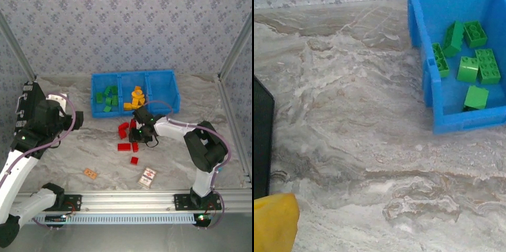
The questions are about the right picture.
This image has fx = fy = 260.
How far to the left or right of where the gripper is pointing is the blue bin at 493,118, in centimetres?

11.6 centimetres to the right

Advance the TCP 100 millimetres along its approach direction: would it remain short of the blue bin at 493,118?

yep

